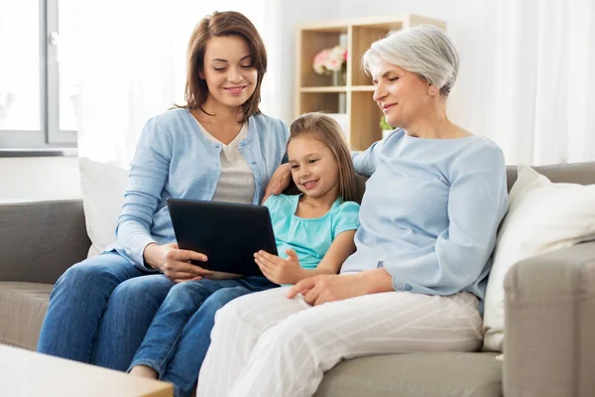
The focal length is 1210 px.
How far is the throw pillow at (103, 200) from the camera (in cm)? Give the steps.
Endpoints: (85, 157), (95, 255)
Real span ≈ 26.1 cm
Apparent span = √((95 - 85)² + (255 - 157)²) = 99 px
Depth = focal length × real span / apparent span = 1210 × 26.1 / 99 = 319.0 cm
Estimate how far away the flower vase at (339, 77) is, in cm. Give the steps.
Endpoints: (342, 65), (342, 86)
Real span ≈ 8.5 cm
Apparent span = 86 - 65 = 21 px
Depth = focal length × real span / apparent span = 1210 × 8.5 / 21 = 489.8 cm
